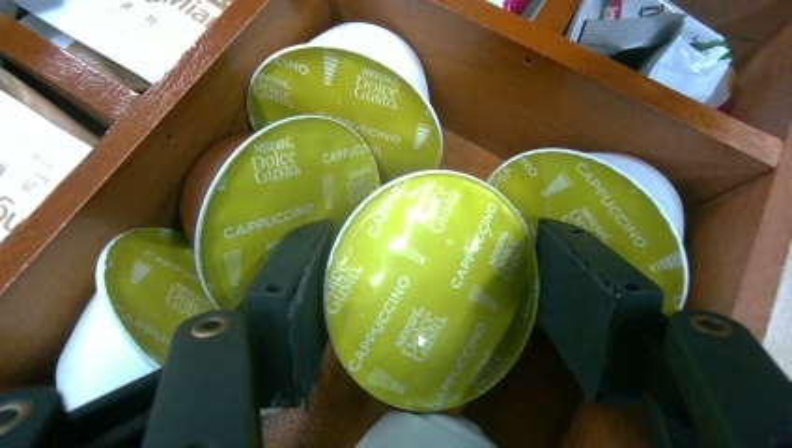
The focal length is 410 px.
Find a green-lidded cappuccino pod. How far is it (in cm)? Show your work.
Pixel: (432, 277)
Opposite edges: (431, 170), (431, 409)
Span in the image = 409 - 170 = 239 px
Physical span ≈ 5.0 cm
Depth = focal length · physical span / span in the image = 410 · 5.0 / 239 = 8.6 cm
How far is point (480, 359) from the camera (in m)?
0.09
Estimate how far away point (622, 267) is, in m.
0.07
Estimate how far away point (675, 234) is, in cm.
8.3
